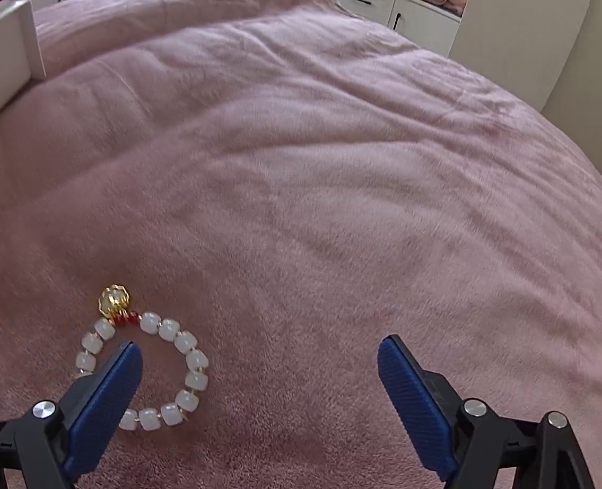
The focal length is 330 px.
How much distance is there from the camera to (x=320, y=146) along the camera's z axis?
249 mm

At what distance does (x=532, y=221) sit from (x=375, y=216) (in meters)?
0.17

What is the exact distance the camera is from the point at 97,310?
14.0 centimetres

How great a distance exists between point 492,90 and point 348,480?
2.047 feet

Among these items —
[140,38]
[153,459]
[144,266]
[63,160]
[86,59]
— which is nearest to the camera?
[153,459]

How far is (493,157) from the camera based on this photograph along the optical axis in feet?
1.00

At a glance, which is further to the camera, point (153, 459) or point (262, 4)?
point (262, 4)

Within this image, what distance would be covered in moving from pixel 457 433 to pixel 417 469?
83 millimetres

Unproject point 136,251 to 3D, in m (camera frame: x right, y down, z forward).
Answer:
(-0.089, 0.003, 0.162)

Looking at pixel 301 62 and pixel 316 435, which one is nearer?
pixel 316 435

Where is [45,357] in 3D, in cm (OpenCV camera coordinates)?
(-12.7, 5.8, 11.9)

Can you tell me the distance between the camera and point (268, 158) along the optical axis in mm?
227

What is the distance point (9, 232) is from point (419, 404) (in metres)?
0.23

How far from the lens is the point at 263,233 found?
7.37 inches

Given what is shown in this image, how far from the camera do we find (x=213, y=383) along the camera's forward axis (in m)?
0.14

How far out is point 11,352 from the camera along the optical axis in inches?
4.43

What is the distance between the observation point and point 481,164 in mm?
290

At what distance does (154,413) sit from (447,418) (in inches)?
4.73

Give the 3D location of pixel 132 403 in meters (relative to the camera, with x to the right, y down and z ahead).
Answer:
(-0.076, 0.074, 0.123)

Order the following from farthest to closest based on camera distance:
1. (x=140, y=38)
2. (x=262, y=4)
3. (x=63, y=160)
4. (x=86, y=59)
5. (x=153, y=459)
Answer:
1. (x=262, y=4)
2. (x=140, y=38)
3. (x=86, y=59)
4. (x=63, y=160)
5. (x=153, y=459)

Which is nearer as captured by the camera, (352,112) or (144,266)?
(144,266)

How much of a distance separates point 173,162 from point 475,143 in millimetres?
307

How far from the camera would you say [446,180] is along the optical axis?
258 mm
